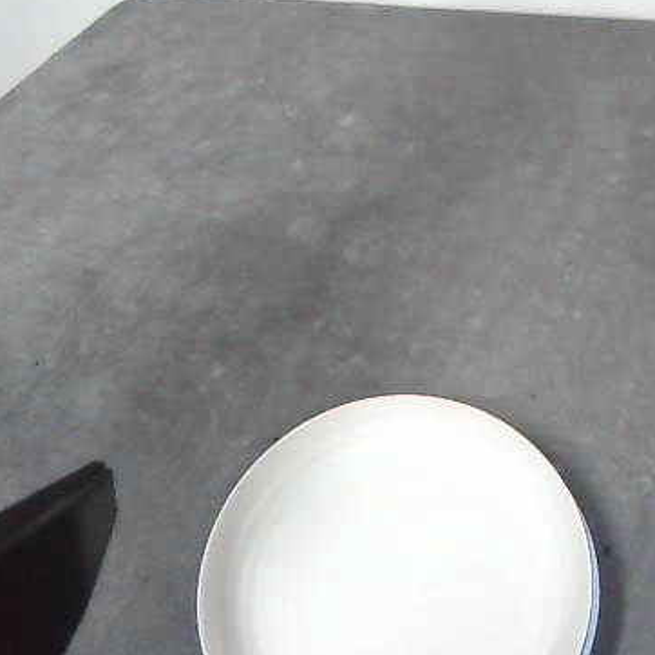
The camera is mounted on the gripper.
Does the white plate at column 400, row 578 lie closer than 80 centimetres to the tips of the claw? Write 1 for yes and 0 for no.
1
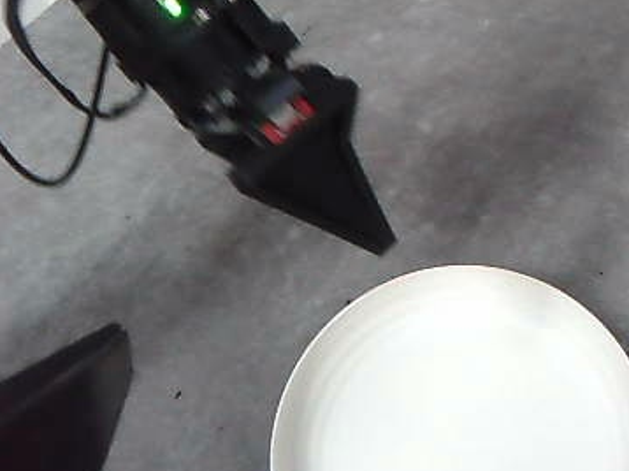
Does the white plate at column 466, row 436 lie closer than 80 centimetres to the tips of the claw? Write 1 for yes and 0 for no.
1
